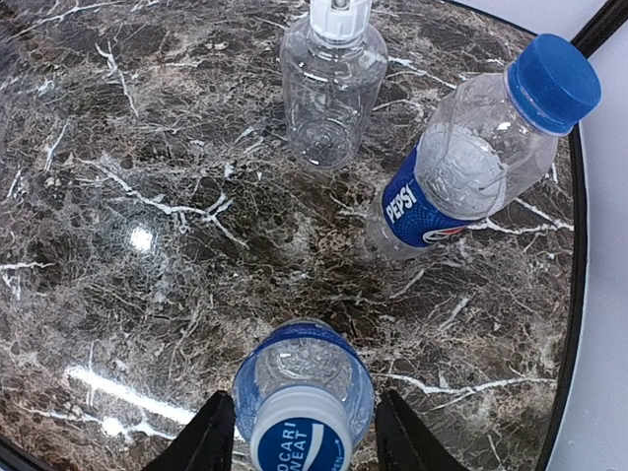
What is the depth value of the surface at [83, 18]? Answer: The surface at [83, 18] appears at a camera distance of 35.7 cm.
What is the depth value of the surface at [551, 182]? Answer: The surface at [551, 182] appears at a camera distance of 32.6 cm.
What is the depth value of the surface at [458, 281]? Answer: The surface at [458, 281] appears at a camera distance of 30.1 cm.
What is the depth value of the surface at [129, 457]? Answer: The surface at [129, 457] appears at a camera distance of 25.3 cm.
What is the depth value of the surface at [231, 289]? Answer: The surface at [231, 289] appears at a camera distance of 29.2 cm.
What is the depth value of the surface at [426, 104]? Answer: The surface at [426, 104] appears at a camera distance of 33.6 cm.
